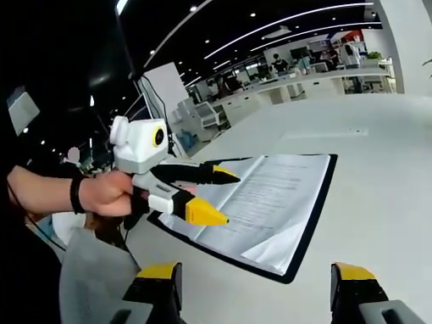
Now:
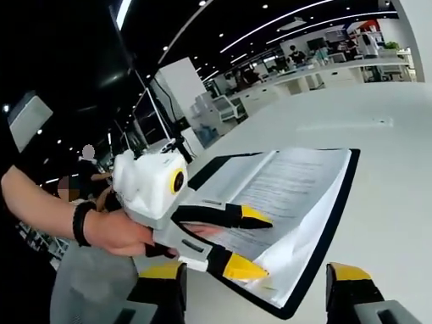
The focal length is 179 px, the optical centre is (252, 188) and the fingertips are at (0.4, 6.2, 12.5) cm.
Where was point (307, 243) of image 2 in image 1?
[296, 227]
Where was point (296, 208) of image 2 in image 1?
[286, 200]
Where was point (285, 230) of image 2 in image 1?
[277, 217]
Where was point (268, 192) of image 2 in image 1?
[263, 189]
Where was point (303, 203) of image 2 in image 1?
[292, 196]
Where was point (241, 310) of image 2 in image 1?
[237, 285]
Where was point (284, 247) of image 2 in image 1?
[279, 229]
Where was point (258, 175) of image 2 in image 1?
[251, 175]
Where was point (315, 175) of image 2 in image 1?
[300, 175]
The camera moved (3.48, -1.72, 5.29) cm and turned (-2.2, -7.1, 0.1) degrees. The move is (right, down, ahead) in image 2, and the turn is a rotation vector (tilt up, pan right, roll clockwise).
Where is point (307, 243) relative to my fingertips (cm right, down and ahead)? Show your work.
Same point in image 1: (296, 227)
Lens distortion: too large to triangulate
Depth by eye ≈ 19.5 cm
Right of the camera ≈ 6.3 cm
Down from the camera ≈ 6.4 cm
From the fingertips = (right, down, depth) − fingertips = (6.3, 6.4, 19.5) − (0.4, 6.2, 12.5) = (5.9, 0.2, 7.0) cm
Is that point where the fingertips would close? no
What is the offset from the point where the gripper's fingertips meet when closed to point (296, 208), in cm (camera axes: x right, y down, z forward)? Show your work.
Same point in image 1: (286, 200)
Lens distortion: too large to triangulate
Depth by eye ≈ 25.2 cm
Right of the camera = (x − centre x) × depth / focal length = (296 − 252) × 25.2 / 179 = 6.2 cm
Down from the camera = (y − centre y) × depth / focal length = (208 − 188) × 25.2 / 179 = 2.8 cm
From the fingertips = (right, down, depth) − fingertips = (6.2, 2.8, 25.2) − (0.4, 6.2, 12.5) = (5.8, -3.4, 12.7) cm
Is that point where the fingertips would close? no
